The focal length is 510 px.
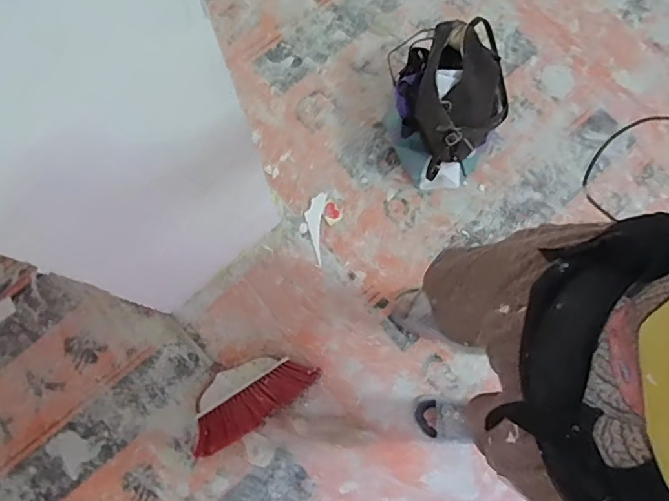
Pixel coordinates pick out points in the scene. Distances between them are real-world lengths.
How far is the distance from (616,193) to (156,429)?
4.686ft

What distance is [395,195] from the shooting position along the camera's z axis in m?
1.47

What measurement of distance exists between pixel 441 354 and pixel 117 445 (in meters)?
0.87

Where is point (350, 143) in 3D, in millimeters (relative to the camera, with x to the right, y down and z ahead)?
(48, -320, 1514)

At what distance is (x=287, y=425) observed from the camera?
51.38 inches

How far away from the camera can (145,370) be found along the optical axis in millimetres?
1353

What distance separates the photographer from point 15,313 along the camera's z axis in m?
1.39

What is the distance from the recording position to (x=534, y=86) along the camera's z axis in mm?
1579

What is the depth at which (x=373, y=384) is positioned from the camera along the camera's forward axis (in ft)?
4.41

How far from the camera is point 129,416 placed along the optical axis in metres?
1.32

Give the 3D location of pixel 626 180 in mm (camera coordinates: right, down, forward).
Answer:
(854, -205, 1491)

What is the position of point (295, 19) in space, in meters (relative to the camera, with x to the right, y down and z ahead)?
(-0.127, -0.745, 1.637)

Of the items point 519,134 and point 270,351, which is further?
point 519,134

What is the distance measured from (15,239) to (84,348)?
77.9cm

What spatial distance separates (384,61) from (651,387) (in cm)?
139.5

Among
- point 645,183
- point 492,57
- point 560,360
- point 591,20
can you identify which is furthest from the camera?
point 591,20

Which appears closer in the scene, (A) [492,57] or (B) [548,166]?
(A) [492,57]

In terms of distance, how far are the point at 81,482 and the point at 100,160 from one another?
0.95m

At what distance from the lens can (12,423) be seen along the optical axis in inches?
52.15

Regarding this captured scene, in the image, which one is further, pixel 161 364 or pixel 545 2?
pixel 545 2

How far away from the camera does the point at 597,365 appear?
1.345ft

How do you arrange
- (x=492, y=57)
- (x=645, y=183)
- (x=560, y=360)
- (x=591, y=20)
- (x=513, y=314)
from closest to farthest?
(x=560, y=360)
(x=513, y=314)
(x=492, y=57)
(x=645, y=183)
(x=591, y=20)

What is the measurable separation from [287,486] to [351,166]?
0.89 m
